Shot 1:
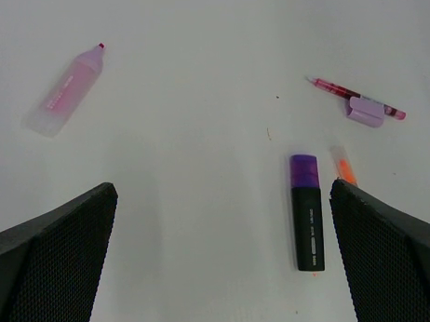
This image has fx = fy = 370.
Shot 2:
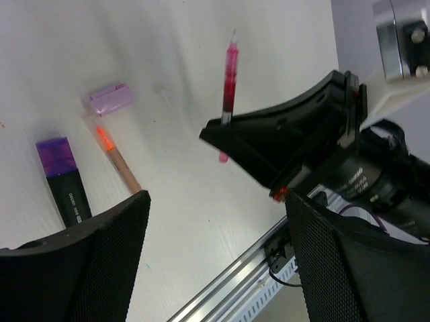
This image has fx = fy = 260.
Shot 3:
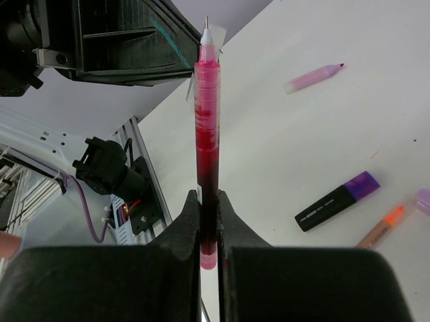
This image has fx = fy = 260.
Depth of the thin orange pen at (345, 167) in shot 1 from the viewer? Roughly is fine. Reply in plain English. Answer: The picture puts the thin orange pen at (345, 167) in shot 1 at a depth of 361 mm.
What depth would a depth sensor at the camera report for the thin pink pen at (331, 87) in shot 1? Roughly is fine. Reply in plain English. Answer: The depth at the thin pink pen at (331, 87) in shot 1 is 392 mm.
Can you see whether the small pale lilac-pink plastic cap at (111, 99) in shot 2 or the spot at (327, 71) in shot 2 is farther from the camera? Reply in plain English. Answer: Depth comparison of the small pale lilac-pink plastic cap at (111, 99) in shot 2 and the spot at (327, 71) in shot 2: the farther is the spot at (327, 71) in shot 2.
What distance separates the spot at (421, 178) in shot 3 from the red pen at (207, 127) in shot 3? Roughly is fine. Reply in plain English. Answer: distance from the spot at (421, 178) in shot 3 to the red pen at (207, 127) in shot 3 is roughly 305 mm
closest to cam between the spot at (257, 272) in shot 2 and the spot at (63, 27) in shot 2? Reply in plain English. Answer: Of the two, the spot at (257, 272) in shot 2 and the spot at (63, 27) in shot 2, the one nearest the camera is the spot at (63, 27) in shot 2.
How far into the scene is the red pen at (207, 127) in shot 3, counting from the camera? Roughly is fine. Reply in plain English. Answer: In camera coordinates, the red pen at (207, 127) in shot 3 has a depth of 99 mm.
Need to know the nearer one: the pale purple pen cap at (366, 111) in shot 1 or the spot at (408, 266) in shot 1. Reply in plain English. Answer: Between the pale purple pen cap at (366, 111) in shot 1 and the spot at (408, 266) in shot 1, the one that comes first in depth is the spot at (408, 266) in shot 1.
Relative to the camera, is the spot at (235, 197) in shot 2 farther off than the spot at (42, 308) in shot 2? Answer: Yes
